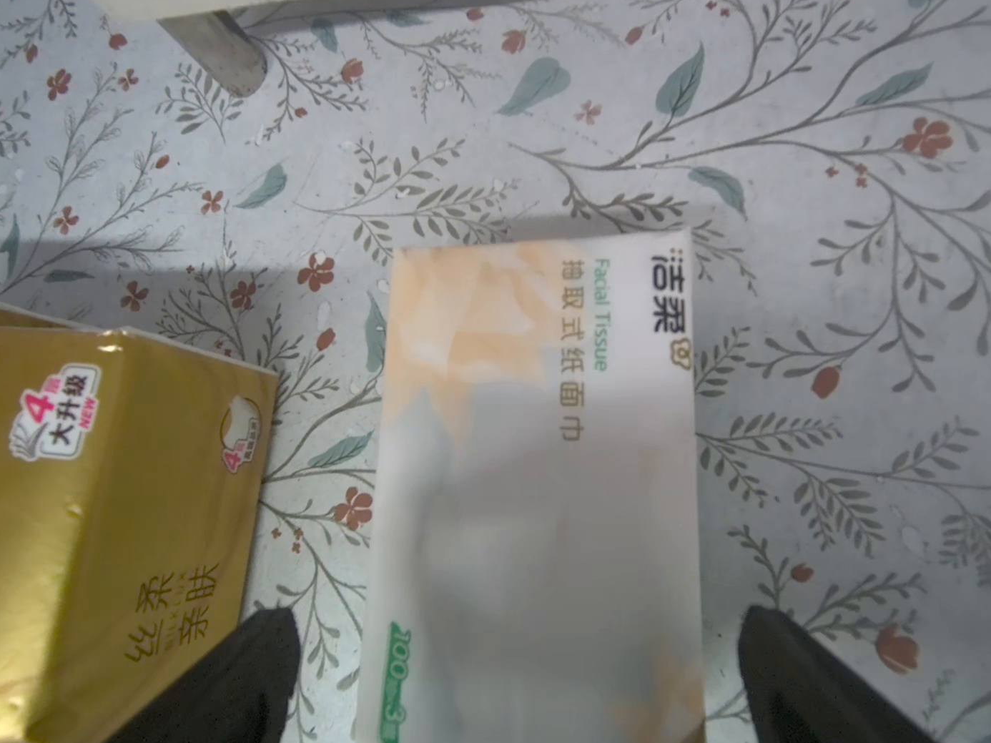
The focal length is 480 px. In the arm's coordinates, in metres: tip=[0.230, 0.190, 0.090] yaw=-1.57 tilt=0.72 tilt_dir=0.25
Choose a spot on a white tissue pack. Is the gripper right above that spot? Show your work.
White tissue pack: at (535, 674)
Going straight down, the gripper lands at: (541, 610)
Gap right in the picture ≈ -0.001 m
Gap up in the picture ≈ -0.014 m
Picture right, in the arm's axes = (cos(yaw), sin(yaw)) = (cos(-1.57), sin(-1.57)) = (0.001, -1.000)
Picture up, in the arm's axes = (-sin(yaw), cos(yaw)) = (1.000, 0.001)
Move = gap right · picture right + gap up · picture up = -0.001 · (0.001, -1.000) + (-0.014) · (1.000, 0.001) = (-0.014, 0.001) m
New position = tip + move = (0.230, 0.190) + (-0.014, 0.001) = (0.216, 0.191) m
Length of the move = √((-0.014)² + 0.001²) = 0.014 m
Lined up (within 0.02 m)? 0.014 < 0.02, so yes
